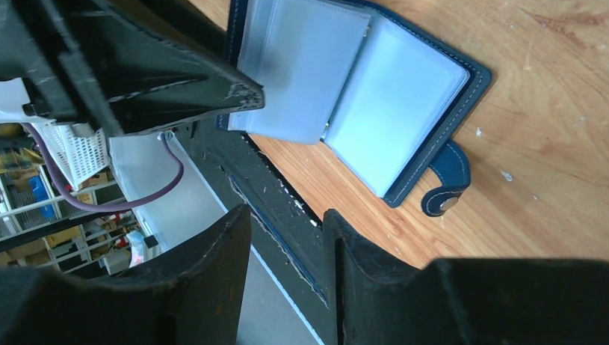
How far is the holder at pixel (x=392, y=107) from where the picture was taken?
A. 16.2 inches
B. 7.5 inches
B.

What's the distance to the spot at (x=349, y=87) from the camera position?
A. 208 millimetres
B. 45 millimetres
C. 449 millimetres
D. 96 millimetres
A.

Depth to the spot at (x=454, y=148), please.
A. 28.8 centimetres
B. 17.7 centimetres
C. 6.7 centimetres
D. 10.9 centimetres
B.

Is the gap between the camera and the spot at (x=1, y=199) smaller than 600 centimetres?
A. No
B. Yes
B.

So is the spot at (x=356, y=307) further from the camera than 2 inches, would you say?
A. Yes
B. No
A.

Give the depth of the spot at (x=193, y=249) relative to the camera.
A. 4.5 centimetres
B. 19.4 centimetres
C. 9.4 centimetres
C.

